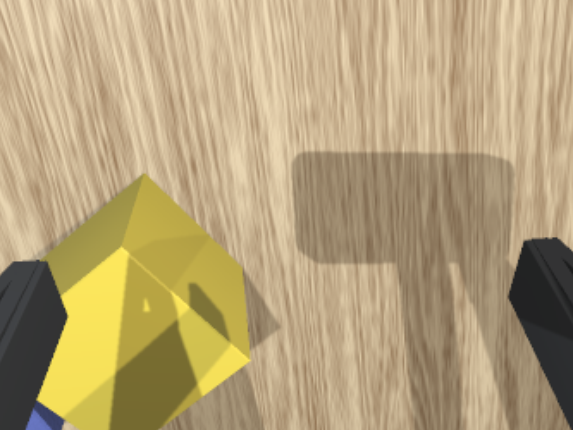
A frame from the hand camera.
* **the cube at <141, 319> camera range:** 16 cm
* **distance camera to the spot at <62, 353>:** 16 cm
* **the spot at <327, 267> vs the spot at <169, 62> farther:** the spot at <327, 267>
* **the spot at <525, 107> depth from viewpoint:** 20 cm
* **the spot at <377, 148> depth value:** 20 cm
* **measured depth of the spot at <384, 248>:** 22 cm
